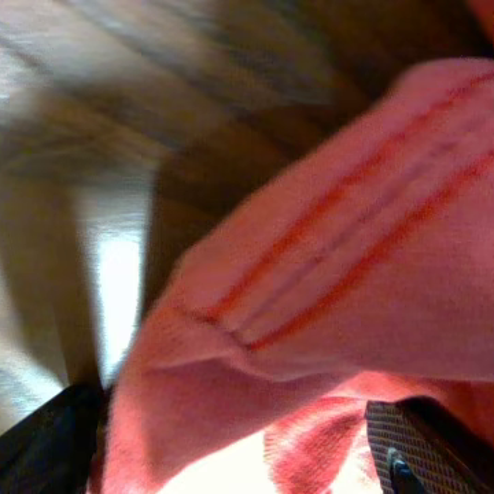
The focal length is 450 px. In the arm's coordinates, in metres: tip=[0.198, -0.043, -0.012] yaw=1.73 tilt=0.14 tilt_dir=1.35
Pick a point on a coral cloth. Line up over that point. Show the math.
Coral cloth: pixel (438, 268)
Going straight down, the gripper lands at: (228, 405)
Gap right in the picture ≈ 0.027 m
Gap up in the picture ≈ 0.044 m
Picture right, in the arm's axes = (cos(yaw), sin(yaw)) = (cos(1.73), sin(1.73)) = (-0.159, 0.987)
Picture up, in the arm's axes = (-sin(yaw), cos(yaw)) = (-0.987, -0.159)
Move = gap right · picture right + gap up · picture up = 0.027 · (-0.159, 0.987) + 0.044 · (-0.987, -0.159) = (-0.048, 0.020) m
Target = tip + move = (0.198, -0.043) + (-0.048, 0.020) = (0.150, -0.023) m
Distance to move = √((-0.048)² + 0.020²) = 0.052 m
Lined up before the move (within 0.02 m)? 0.052 ≥ 0.02, so no
